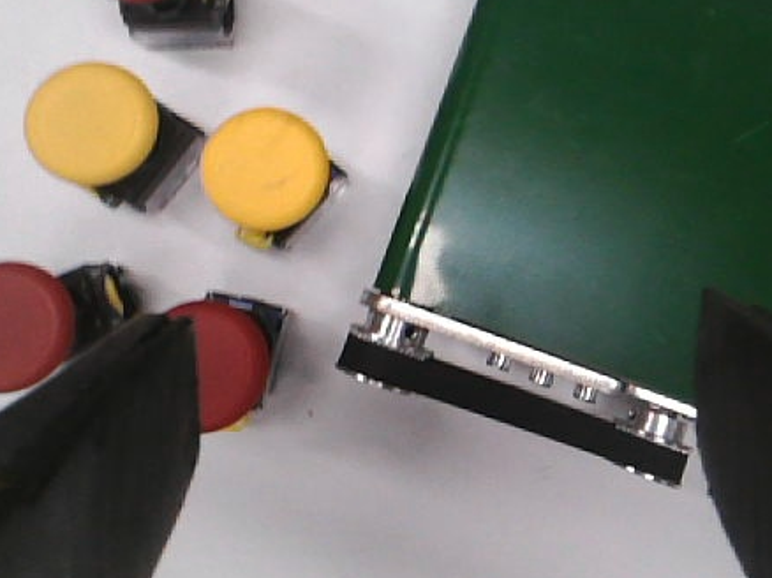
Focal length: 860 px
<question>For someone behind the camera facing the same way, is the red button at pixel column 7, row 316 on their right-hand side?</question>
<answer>no</answer>
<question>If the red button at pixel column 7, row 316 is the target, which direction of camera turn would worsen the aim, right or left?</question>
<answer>right</answer>
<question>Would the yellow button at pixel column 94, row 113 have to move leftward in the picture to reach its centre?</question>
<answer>no</answer>
